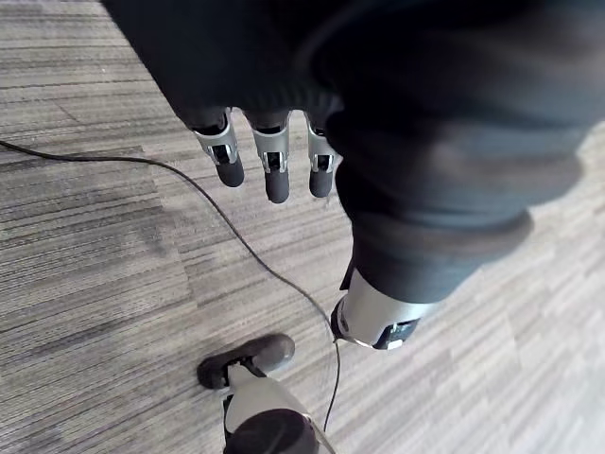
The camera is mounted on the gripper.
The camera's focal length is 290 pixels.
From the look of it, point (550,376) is 119.7 cm from the camera.
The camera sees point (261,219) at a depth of 61.0 cm.
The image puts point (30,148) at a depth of 44.5 cm.
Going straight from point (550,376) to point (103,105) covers 171.3 cm.
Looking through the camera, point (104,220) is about 48.4 cm away.
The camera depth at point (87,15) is 48.7 cm.
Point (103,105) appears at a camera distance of 49.2 cm.
